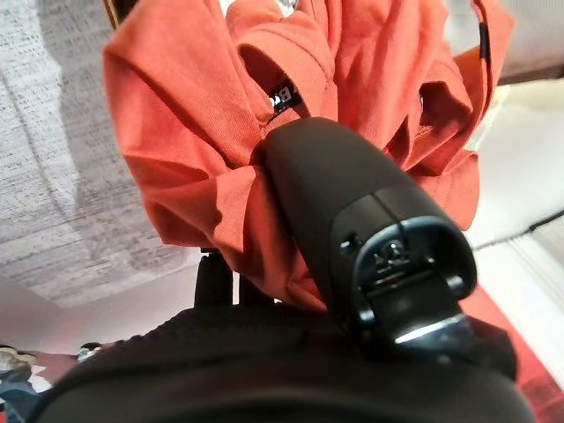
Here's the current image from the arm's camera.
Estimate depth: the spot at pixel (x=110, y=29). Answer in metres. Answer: Measured from the camera, the spot at pixel (x=110, y=29) is 0.655 m away.
